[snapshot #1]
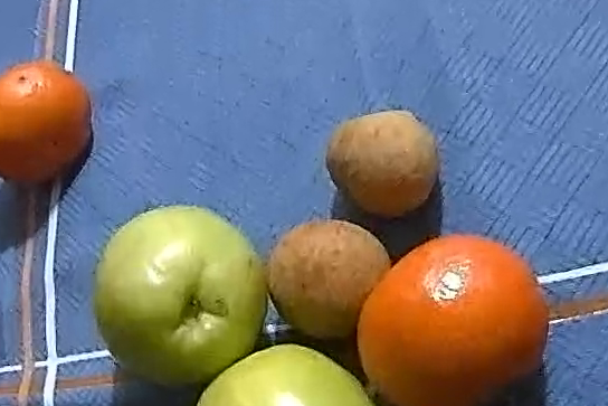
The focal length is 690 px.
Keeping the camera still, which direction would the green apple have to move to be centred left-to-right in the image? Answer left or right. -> Right.
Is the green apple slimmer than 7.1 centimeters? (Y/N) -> Y.
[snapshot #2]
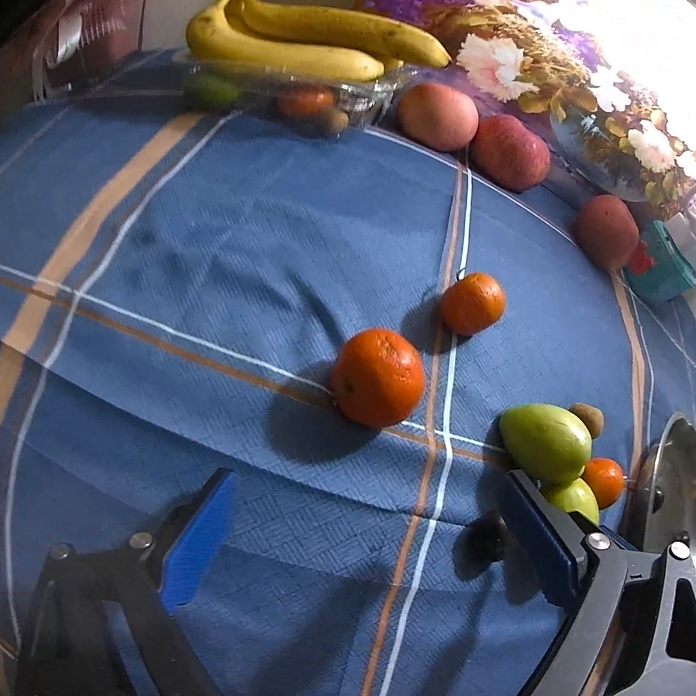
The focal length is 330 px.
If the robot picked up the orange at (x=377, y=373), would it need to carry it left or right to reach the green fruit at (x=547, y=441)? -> Right.
